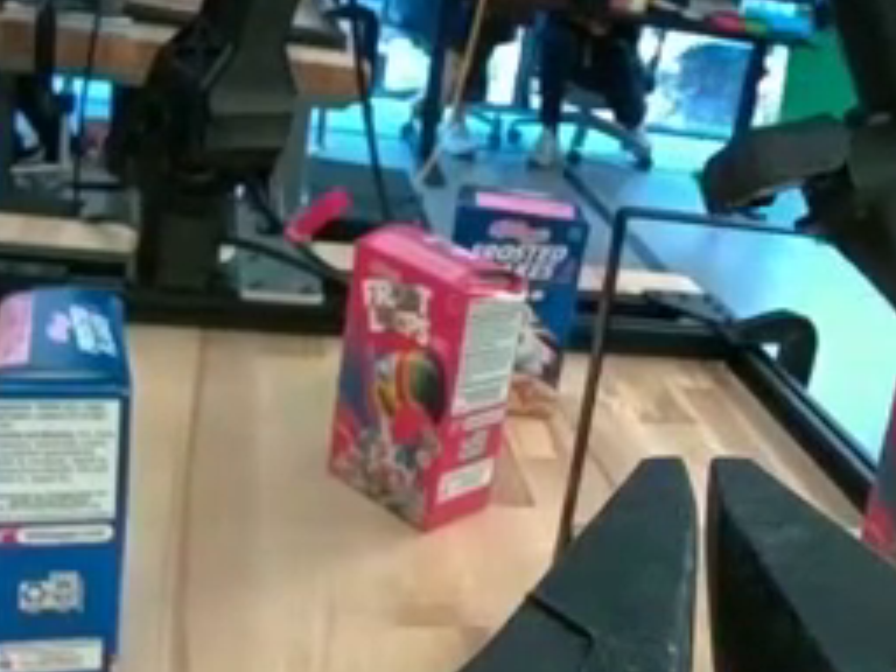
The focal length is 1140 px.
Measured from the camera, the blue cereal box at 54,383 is 33.8 cm away.
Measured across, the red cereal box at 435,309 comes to 8.0 cm.
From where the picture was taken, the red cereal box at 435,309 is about 50.3 cm away.
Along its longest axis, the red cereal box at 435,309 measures 12.9 cm.
